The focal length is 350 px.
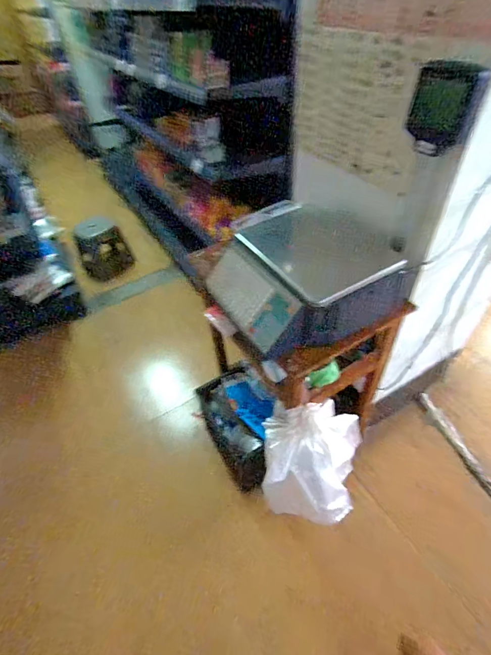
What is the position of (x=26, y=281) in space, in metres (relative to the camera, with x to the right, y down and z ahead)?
(-1.318, -0.278, 2.080)

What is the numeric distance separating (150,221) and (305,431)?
83.32 inches

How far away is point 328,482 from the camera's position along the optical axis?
91.6 centimetres

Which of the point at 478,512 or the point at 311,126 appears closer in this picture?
the point at 311,126

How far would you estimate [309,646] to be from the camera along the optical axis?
112.5 cm

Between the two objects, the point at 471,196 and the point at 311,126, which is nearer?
the point at 471,196

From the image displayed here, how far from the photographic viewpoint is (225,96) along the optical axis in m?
1.22

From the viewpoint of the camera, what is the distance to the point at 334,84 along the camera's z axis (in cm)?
78.2

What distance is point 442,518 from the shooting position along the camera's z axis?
1.34 m

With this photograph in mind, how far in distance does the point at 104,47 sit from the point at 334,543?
9.227 ft

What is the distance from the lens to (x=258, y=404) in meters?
1.27

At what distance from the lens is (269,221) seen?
3.190 feet

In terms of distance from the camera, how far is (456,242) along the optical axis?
0.80 meters

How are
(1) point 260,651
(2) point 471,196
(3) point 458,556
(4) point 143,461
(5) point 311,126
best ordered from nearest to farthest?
(2) point 471,196 < (5) point 311,126 < (1) point 260,651 < (3) point 458,556 < (4) point 143,461

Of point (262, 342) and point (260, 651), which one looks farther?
point (260, 651)

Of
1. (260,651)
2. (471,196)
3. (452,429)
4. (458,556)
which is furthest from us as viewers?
(452,429)

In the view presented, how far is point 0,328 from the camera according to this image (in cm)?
198.5

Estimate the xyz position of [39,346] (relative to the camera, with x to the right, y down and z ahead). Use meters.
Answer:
(-1.328, 0.125, 2.234)

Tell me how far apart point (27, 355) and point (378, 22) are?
2.34 metres

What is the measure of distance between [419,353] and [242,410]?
0.65 m

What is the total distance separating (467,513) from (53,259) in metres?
2.54

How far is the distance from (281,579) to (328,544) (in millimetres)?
202

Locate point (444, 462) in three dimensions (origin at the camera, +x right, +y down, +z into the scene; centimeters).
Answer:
(80.8, 54.8, 140.4)
